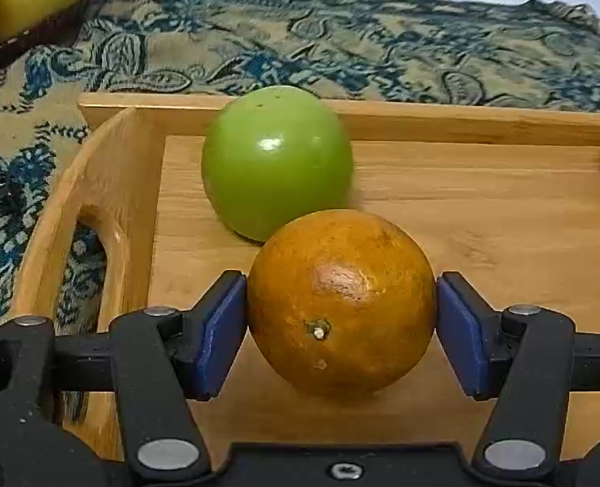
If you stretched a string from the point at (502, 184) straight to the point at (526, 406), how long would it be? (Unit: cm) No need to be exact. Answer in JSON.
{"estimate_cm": 22}
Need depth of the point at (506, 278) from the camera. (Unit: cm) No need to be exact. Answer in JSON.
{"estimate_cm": 23}
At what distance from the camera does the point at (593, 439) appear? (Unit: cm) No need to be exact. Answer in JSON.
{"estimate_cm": 18}
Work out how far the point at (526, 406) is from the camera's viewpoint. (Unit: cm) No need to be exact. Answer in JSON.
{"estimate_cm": 7}
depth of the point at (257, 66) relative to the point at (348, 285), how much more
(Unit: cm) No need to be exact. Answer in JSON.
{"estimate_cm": 22}
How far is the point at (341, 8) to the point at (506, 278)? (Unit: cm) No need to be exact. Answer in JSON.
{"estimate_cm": 33}
